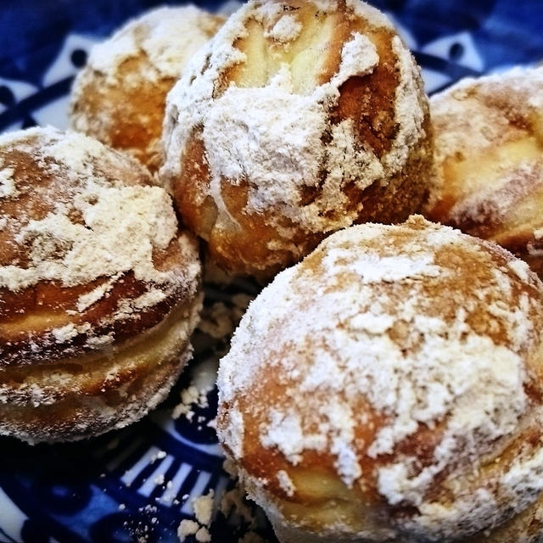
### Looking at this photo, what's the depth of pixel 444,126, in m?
0.261 metres

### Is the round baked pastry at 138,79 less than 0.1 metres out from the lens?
No

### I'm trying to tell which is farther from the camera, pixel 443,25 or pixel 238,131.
Pixel 443,25

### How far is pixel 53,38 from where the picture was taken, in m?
0.331 metres

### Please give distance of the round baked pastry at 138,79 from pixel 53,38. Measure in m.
0.067 metres

